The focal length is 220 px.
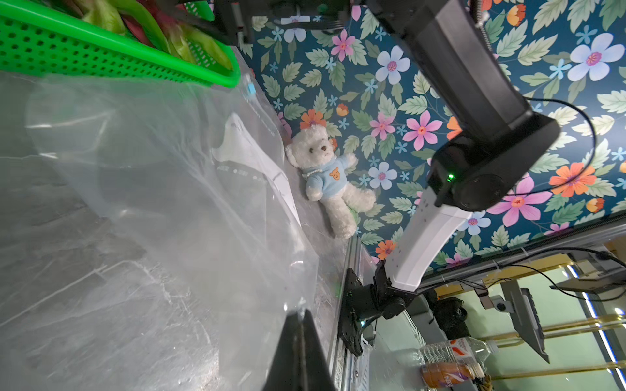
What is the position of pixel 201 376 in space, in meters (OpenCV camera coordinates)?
(-0.101, 0.168, 0.218)

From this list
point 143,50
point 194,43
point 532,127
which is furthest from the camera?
point 194,43

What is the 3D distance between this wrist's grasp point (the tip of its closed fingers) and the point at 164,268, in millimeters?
204

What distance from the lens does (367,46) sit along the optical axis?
615mm

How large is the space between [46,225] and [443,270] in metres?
0.960

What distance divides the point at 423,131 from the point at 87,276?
75.5cm

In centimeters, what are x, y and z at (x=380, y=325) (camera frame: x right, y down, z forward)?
(22.1, 34.5, 62.2)

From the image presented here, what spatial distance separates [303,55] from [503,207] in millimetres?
746

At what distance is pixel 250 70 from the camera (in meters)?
0.670

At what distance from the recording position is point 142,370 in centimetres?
18.5

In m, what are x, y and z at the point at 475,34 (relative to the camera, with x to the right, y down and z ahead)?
(0.164, -0.144, 0.206)

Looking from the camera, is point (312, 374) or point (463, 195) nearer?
point (312, 374)

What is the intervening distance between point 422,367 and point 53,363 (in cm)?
94.2

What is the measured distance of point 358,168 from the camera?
0.742 metres

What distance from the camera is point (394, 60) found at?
61.1 centimetres

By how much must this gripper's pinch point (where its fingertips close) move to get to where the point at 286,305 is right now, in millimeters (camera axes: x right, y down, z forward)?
(-28, 117, 265)

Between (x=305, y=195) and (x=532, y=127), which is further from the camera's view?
(x=305, y=195)

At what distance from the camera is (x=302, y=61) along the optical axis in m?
0.676

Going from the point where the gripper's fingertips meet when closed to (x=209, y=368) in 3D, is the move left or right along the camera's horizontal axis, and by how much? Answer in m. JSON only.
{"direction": "left", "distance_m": 0.097}

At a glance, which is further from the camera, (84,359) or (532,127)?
(532,127)

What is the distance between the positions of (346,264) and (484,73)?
0.499 metres

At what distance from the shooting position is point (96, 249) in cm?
19.6

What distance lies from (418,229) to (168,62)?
0.385 m

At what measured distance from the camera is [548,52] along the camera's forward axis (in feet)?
1.703

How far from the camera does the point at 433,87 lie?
245 millimetres

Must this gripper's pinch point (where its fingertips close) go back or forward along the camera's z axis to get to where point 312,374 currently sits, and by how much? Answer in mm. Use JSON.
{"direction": "back", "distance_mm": 34}

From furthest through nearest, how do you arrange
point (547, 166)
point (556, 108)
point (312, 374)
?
point (547, 166), point (556, 108), point (312, 374)
